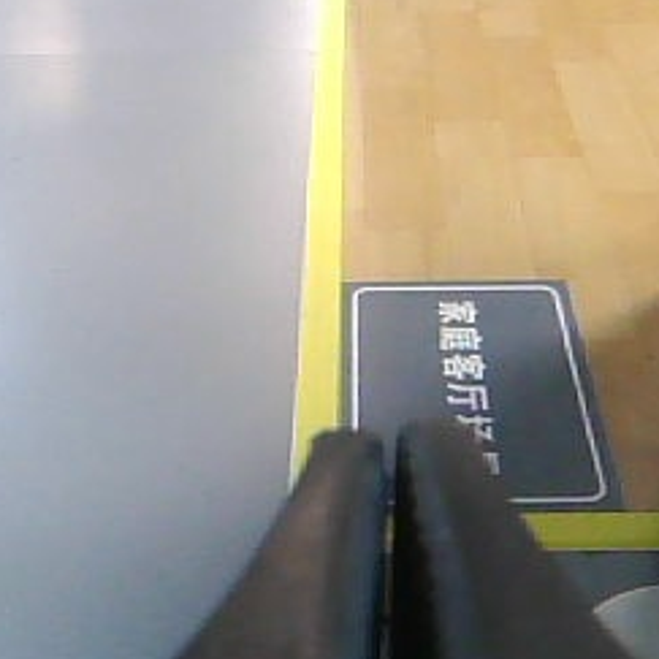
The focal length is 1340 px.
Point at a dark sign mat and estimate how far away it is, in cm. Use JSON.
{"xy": [473, 383], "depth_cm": 158.8}
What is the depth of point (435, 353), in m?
1.637
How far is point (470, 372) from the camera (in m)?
1.609
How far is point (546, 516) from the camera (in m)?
1.396
